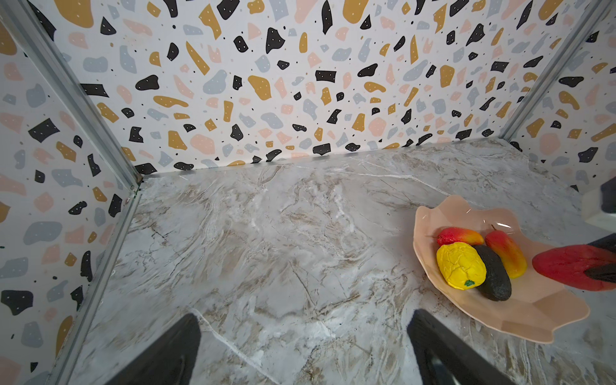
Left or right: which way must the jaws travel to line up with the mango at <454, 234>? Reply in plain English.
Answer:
The mango at <454, 234> lies to the gripper's right.
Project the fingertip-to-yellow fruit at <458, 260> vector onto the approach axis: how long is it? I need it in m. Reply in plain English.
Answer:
To be level with the yellow fruit at <458, 260>, the gripper must still advance 0.213m.
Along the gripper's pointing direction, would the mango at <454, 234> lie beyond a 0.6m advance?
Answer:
no
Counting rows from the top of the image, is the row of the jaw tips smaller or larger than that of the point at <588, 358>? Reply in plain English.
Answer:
The row number is smaller for the jaw tips.
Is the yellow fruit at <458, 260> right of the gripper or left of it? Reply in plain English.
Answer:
Measured against the claw, the yellow fruit at <458, 260> lies right.
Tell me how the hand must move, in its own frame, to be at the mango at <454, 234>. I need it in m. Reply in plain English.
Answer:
The fingertips will meet the mango at <454, 234> after a gripper-frame move of 0.285m right, 0.143m down and 0.269m forward.
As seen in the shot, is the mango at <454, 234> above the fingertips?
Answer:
Yes.
